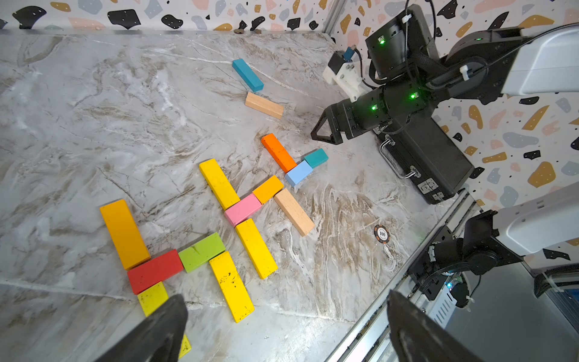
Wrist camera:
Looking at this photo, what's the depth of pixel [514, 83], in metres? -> Around 0.233 m
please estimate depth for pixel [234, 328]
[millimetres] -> Around 284 mm
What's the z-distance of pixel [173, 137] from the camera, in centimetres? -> Around 37.6 cm
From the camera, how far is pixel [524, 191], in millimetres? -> Around 551 mm
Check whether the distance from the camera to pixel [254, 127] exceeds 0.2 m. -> Yes
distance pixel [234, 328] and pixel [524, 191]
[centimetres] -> Around 78.9 cm
